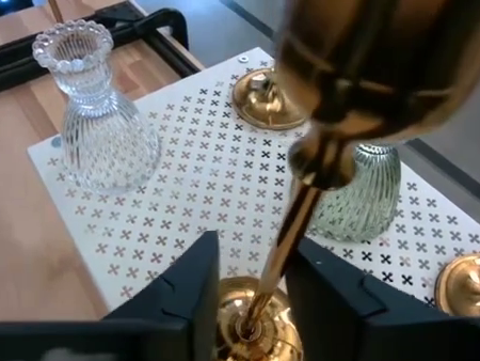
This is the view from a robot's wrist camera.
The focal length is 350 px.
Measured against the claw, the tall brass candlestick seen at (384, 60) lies right.
